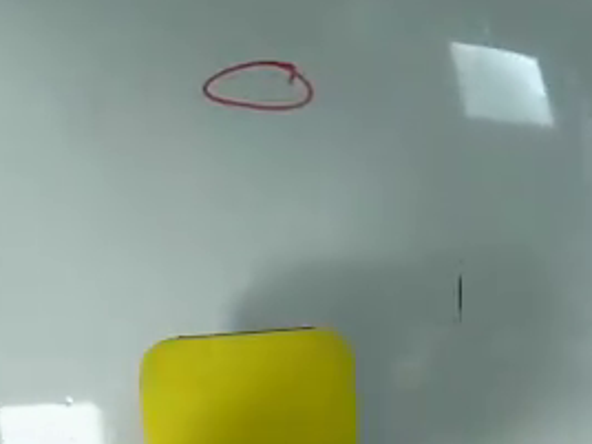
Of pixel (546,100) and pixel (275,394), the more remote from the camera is pixel (546,100).
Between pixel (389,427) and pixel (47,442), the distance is 130 mm.
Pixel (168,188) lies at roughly 166 mm from the camera.
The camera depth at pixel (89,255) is 159 mm.
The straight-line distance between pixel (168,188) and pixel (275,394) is 99 mm.
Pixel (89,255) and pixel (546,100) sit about 205 mm from each other.
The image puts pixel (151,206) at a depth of 164 mm.
